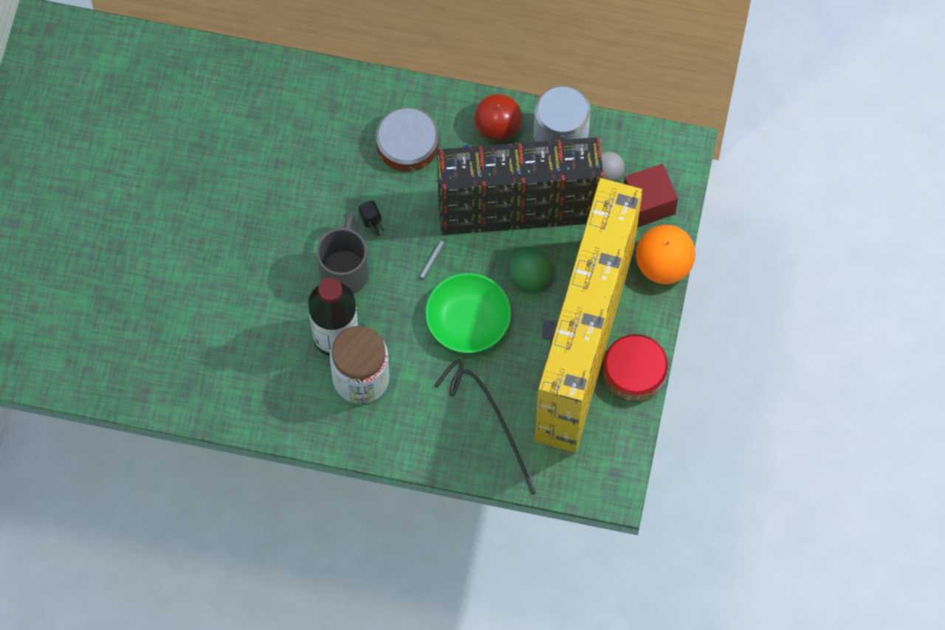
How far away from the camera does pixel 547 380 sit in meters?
3.687

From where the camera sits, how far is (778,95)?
4.758 metres

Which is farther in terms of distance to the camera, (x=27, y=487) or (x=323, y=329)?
(x=27, y=487)

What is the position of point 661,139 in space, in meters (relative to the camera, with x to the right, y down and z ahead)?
(0.259, -0.240, 4.034)

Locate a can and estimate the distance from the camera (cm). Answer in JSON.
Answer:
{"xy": [635, 367], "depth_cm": 387.9}

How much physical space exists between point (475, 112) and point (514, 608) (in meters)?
0.850

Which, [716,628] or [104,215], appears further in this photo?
[716,628]

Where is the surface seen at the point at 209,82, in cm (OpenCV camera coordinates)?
(-36.2, -32.0, 406.1)

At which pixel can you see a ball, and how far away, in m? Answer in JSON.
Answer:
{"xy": [531, 268], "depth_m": 3.907}

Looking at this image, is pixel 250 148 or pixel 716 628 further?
pixel 716 628

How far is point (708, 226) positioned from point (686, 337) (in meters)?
0.193

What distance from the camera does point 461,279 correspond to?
393.9 centimetres

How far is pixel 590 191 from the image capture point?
388.3 centimetres

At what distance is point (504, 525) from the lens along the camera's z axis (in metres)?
4.501

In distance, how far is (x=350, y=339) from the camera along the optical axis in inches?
150.17

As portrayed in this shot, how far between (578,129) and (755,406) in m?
0.814

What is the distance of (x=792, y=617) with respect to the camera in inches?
175.26

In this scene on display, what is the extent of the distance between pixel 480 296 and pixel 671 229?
0.886 feet

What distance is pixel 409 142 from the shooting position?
13.098 feet
